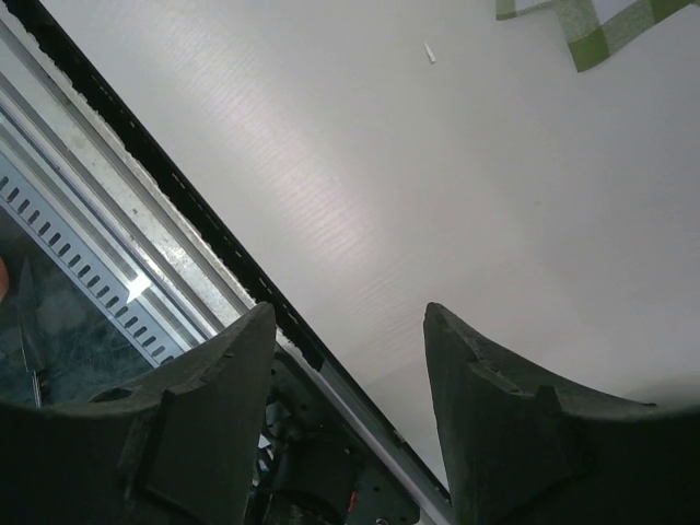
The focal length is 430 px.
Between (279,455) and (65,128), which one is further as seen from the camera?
(279,455)

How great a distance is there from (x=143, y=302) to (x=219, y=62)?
198 millimetres

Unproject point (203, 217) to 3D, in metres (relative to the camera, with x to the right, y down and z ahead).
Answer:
(-0.109, -0.033, 0.311)

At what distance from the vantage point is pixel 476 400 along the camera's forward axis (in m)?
0.088

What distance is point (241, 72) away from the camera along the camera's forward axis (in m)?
0.266

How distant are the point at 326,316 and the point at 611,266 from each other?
194 mm

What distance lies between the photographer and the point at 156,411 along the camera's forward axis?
0.199 ft

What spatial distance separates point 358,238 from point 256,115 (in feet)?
0.342

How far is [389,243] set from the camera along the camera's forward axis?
290 mm

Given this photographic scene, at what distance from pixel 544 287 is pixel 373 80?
170mm

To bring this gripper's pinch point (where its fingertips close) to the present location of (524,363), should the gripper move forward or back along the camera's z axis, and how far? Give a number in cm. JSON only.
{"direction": "back", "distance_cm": 5.7}

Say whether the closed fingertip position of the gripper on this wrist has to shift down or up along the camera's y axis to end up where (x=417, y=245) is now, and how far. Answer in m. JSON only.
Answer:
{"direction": "up", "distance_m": 0.028}

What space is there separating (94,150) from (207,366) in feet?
0.941

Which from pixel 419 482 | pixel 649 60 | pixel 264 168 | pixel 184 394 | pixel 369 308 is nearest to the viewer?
pixel 184 394

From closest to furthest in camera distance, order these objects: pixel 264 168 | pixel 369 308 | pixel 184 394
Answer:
pixel 184 394 → pixel 264 168 → pixel 369 308

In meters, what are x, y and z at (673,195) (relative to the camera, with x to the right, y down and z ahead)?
(0.183, -0.038, 0.243)

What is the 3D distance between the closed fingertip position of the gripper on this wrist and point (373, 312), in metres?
0.165

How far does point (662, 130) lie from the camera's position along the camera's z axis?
0.760 ft

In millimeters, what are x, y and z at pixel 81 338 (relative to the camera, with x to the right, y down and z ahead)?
(-243, 68, 377)

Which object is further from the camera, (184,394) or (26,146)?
(26,146)

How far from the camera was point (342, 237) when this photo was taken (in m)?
0.295

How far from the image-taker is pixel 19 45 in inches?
11.30

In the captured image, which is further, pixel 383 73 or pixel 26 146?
pixel 26 146

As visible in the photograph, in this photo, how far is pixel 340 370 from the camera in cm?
34.4

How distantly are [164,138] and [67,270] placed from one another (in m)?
0.153

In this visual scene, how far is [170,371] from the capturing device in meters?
0.087

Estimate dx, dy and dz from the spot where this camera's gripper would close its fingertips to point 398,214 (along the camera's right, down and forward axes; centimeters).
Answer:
(3.1, -4.8, 13.1)
